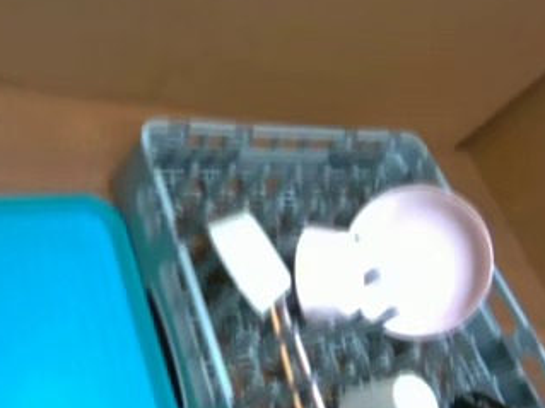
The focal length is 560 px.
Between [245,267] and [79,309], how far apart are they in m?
0.184

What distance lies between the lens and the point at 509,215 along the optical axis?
1.096 metres

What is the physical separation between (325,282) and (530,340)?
340 millimetres

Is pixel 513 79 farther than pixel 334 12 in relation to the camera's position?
Yes

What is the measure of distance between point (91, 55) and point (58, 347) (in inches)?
14.80

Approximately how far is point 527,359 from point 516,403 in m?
0.066

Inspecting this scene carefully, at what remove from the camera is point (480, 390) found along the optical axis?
79.7 cm

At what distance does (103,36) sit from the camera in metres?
0.676

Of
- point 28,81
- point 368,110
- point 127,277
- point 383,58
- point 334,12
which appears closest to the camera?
point 127,277

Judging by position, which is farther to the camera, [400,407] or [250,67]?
[250,67]

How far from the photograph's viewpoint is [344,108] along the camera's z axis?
963 mm

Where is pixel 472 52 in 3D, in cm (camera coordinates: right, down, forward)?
(30.7, -23.8, 93.5)

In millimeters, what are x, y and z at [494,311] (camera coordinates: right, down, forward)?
(323, 160, 879)

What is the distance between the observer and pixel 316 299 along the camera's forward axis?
64.5 centimetres

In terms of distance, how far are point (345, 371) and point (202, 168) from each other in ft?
1.022

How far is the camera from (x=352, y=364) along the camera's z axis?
0.695 m

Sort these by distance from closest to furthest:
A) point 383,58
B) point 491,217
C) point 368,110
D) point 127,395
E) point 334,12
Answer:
point 127,395 < point 334,12 < point 383,58 < point 368,110 < point 491,217

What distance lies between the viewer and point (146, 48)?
715 millimetres

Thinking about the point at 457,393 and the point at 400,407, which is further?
the point at 457,393

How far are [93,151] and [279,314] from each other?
0.317 metres

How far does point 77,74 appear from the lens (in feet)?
2.344

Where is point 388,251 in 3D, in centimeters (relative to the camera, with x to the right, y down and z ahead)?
(14.7, 6.3, 75.7)

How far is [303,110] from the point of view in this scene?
933 millimetres
